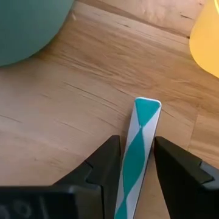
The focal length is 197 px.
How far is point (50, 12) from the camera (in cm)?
9.8
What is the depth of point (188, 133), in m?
0.112
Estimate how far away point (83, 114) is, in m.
0.110
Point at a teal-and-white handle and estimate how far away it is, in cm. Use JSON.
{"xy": [139, 130], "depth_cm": 10.4}
